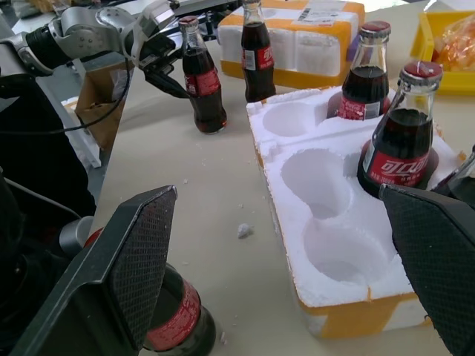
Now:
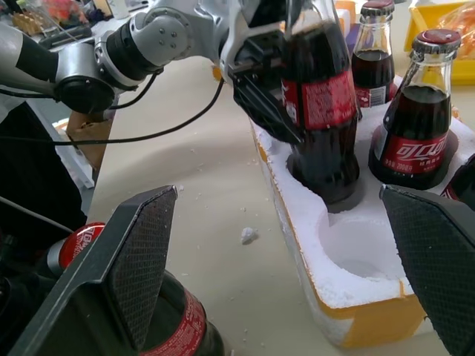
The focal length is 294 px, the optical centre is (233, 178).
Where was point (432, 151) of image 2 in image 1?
[412, 169]
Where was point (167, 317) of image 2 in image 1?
[167, 305]
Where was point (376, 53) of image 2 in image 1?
[373, 69]
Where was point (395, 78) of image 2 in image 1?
[389, 94]
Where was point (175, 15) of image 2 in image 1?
moved
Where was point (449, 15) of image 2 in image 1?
[455, 24]
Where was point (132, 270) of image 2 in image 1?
on the gripper
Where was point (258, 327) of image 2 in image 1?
[247, 315]
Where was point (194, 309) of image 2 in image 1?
[191, 297]
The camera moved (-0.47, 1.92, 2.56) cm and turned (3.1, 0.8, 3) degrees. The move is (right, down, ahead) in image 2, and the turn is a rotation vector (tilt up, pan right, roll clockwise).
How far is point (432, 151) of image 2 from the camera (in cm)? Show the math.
In image 1: (412, 169)
Lens distortion: small
Without the rotation = (412, 169) rotated by (-3.1, -0.8, -3) degrees = (406, 176)
Disparity in x = 406 - 432 = -26 px
Pixels from centre = 406 - 233 = 173 px
Depth = (focal length * move right - pixels from centre * move ahead) / disparity = (294 * (-0.47) - 173 * 2.56) / (-26) = (-138.18 - 442.88) / (-26) = -581.06 / (-26) = 22.3 cm
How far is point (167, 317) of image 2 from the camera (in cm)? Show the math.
In image 1: (167, 305)
Lens distortion: small
Without the rotation = (167, 305) rotated by (-3.1, -0.8, -3) degrees = (168, 328)
Disparity in y = 328 - 317 = 11 px
Pixels from centre = 328 - 178 = 150 px
Depth = (focal length * move down - pixels from centre * move ahead) / disparity = (294 * 1.92 - 150 * 2.56) / 11 = (564.48 - 384) / 11 = 180.48 / 11 = 16.4 cm
